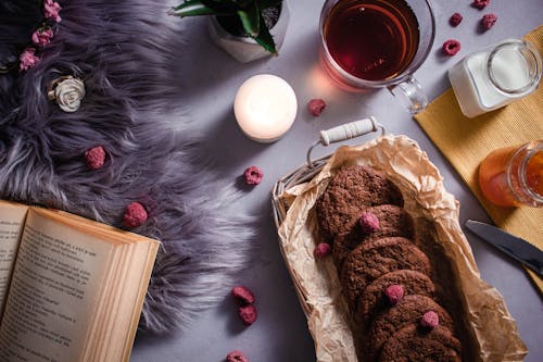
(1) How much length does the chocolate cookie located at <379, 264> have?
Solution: 7.2 cm or so.
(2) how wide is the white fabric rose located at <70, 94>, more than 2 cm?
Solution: yes
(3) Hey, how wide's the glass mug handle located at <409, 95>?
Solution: Probably around 2.5 cm.
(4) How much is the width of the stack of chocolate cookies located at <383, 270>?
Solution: Around 7.7 cm across.
